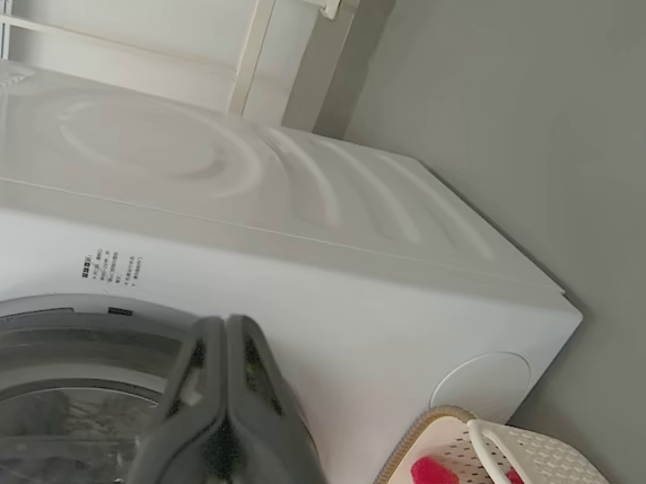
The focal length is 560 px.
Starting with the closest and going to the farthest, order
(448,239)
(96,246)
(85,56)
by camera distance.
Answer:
(96,246), (448,239), (85,56)

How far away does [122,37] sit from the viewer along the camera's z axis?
1.345m

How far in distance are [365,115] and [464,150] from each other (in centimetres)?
41.4

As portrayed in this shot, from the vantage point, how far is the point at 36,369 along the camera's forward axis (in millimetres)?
450

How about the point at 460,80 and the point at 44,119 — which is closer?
the point at 44,119

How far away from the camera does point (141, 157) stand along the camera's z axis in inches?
24.12

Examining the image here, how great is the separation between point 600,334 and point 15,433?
2.056 feet

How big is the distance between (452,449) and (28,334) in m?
0.477

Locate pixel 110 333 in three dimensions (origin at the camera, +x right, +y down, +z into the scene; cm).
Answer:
(-17.9, 7.7, 44.0)

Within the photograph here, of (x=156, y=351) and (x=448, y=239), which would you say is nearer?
(x=156, y=351)

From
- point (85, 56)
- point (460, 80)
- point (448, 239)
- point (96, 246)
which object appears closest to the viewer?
point (96, 246)

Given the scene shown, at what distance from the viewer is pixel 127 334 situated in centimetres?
44.5

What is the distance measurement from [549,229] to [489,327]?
0.190m

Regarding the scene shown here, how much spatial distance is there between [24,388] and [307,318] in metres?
0.281

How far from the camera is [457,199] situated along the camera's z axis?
866 millimetres

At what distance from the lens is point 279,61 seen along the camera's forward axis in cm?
147.5

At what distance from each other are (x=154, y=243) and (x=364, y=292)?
0.205m

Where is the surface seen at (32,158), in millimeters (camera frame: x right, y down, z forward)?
(-289, -86, 515)

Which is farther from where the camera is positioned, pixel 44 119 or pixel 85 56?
pixel 85 56

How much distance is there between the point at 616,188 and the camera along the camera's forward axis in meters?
0.655

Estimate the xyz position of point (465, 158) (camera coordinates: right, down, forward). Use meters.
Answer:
(0.210, -0.125, 0.918)

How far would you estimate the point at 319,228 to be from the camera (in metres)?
0.593

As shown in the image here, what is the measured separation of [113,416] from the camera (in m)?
0.561
